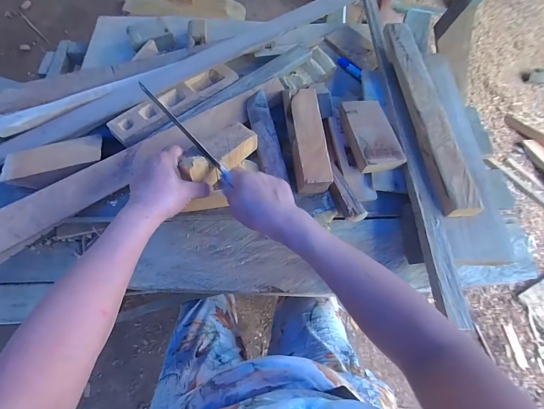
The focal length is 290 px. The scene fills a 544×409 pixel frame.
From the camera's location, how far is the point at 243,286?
17.39 inches

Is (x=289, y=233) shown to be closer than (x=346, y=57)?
Yes

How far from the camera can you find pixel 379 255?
0.475m

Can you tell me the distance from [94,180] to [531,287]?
1.641 m

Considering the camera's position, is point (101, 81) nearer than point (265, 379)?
No

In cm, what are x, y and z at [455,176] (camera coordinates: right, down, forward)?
(29.4, -4.4, 45.8)

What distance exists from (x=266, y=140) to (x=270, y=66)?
212mm

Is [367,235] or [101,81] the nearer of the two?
[367,235]

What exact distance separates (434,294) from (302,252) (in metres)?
0.222

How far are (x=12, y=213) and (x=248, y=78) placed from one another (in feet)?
1.491

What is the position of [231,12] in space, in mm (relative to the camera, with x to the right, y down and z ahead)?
(-249, -1170, 1751)

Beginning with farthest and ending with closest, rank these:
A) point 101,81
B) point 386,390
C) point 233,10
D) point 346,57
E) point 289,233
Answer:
point 233,10
point 346,57
point 101,81
point 386,390
point 289,233

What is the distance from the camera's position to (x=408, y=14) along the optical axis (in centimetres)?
79.4

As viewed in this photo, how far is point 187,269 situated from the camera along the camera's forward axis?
1.486 feet

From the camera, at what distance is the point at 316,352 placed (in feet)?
1.510

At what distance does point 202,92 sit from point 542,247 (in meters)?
1.676

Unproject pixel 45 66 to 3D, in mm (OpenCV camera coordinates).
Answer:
(-542, -329, 686)

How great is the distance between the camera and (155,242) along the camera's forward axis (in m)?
0.454

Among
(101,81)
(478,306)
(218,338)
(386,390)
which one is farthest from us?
(478,306)

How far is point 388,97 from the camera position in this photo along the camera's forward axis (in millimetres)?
582

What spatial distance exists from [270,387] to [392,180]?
1.212ft

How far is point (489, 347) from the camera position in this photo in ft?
3.632

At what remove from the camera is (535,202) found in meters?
1.415
